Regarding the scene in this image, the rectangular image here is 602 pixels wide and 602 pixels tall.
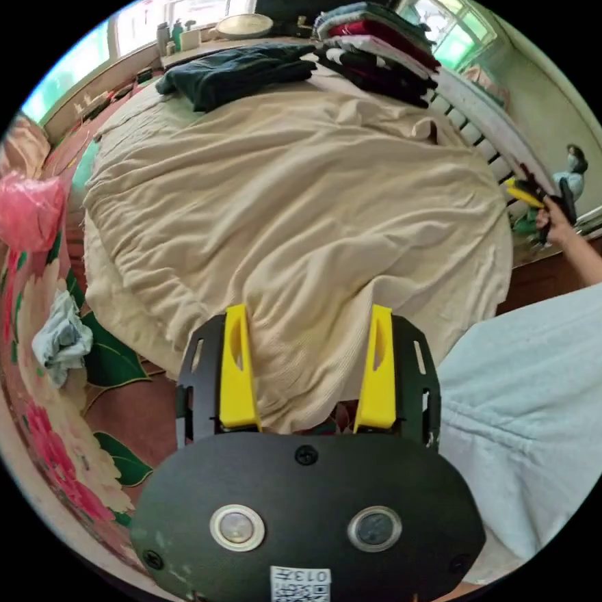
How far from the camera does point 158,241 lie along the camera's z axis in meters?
0.14

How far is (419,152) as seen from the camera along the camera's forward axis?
0.24m

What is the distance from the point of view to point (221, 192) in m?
0.17

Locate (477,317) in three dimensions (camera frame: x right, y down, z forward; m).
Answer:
(0.268, 0.023, 0.215)

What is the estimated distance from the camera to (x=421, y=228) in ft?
0.66

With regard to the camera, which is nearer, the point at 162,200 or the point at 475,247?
the point at 162,200

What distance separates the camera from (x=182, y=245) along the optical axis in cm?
15.2

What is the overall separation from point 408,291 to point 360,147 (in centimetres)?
19.5

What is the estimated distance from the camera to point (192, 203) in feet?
0.53

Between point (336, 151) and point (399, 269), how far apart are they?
6.21 inches

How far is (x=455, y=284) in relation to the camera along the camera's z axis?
215mm

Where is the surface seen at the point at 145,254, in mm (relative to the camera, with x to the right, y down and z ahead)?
(-140, -42, 137)

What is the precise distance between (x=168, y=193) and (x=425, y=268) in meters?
0.30

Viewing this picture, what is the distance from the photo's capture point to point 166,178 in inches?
6.10

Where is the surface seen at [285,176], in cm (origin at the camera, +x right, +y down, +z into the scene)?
(-1.7, -12.9, 17.7)

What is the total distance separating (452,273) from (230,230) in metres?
0.28

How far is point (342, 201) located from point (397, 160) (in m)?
0.15

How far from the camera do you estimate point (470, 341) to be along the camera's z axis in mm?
195

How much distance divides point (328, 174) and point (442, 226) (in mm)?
172

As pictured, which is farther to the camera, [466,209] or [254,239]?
[466,209]
